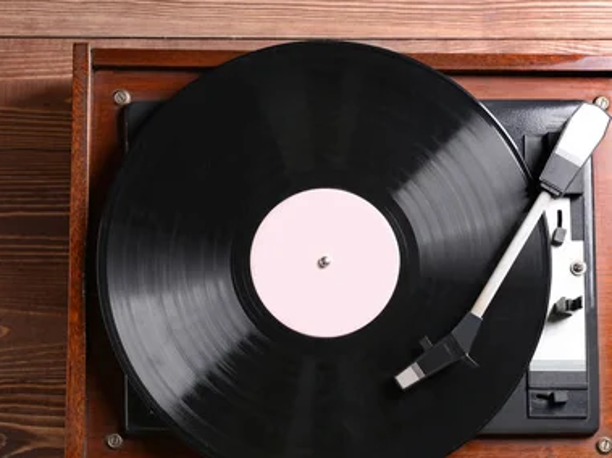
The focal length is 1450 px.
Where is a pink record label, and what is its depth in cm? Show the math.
Location: (325, 262)
Endpoints: (255, 234), (393, 291)
Span in the image = sqrt((393 - 255)**2 + (291 - 234)**2) = 149 px
Physical span ~ 10.1 cm
Depth = focal length * physical span / span in the image = 1450 * 10.1 / 149 = 98.3 cm
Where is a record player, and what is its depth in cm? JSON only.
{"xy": [360, 274], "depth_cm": 98.8}
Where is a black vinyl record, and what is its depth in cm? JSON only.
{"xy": [225, 313], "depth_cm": 97.7}
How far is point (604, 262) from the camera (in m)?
1.007
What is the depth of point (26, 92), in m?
1.159
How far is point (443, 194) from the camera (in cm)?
97.7
